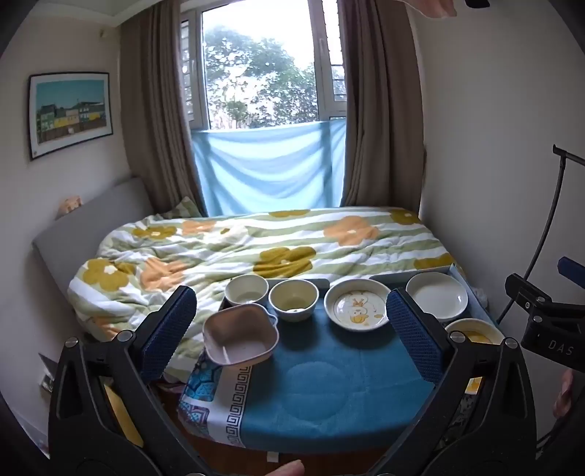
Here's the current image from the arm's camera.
- Report the depth value at pixel (304, 371). Report lengths in m.
= 0.37
- How far is pixel (177, 182) from me, looking through this camera, in m?
= 1.60
- Distance of pixel (437, 240) from camera < 0.45 m?
= nope
- How far away from the viewer does pixel (234, 141) sit, in m?
= 1.58
- depth from camera for pixel (396, 203)
Report lengths in m.
= 1.53
